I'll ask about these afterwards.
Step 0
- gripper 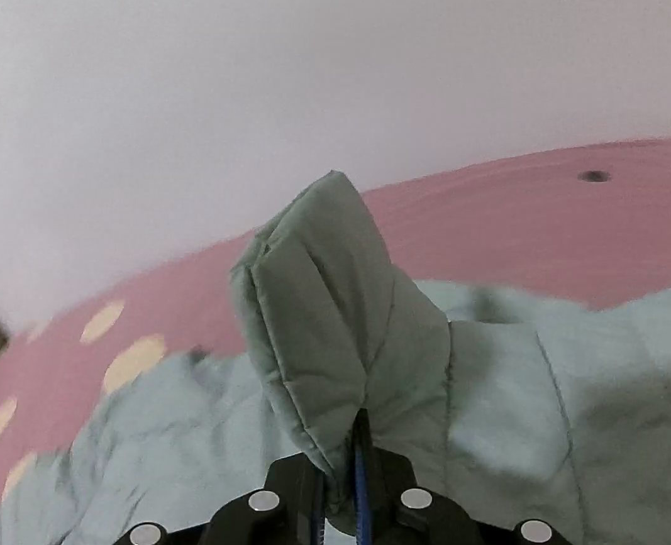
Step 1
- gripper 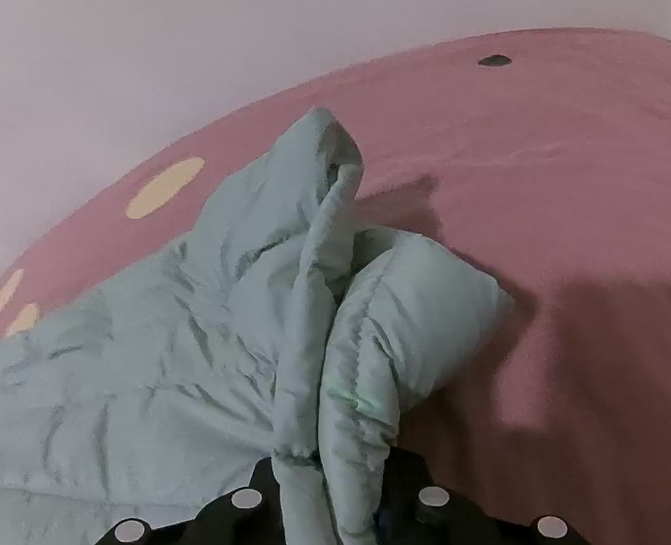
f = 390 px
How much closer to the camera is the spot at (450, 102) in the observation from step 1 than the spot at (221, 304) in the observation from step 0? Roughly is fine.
0.13 metres
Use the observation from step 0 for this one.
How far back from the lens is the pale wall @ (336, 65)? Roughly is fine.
Approx. 0.43 metres
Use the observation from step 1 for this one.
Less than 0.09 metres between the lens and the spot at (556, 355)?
No
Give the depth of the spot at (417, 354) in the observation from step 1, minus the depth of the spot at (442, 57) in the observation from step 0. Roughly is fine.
-0.31 metres
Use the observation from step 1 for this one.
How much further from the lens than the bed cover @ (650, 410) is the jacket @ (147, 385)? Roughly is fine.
Approx. 0.08 metres
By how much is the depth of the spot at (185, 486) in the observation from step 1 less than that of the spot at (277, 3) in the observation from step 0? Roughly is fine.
0.26 metres
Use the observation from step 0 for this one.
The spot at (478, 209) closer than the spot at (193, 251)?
Yes
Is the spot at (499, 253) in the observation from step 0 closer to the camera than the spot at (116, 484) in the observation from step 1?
No
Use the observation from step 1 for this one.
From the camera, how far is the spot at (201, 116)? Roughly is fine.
Approx. 0.51 metres
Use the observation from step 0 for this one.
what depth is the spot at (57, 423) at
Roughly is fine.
Approx. 0.36 metres
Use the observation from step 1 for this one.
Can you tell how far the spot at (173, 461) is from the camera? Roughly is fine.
Approx. 0.14 metres
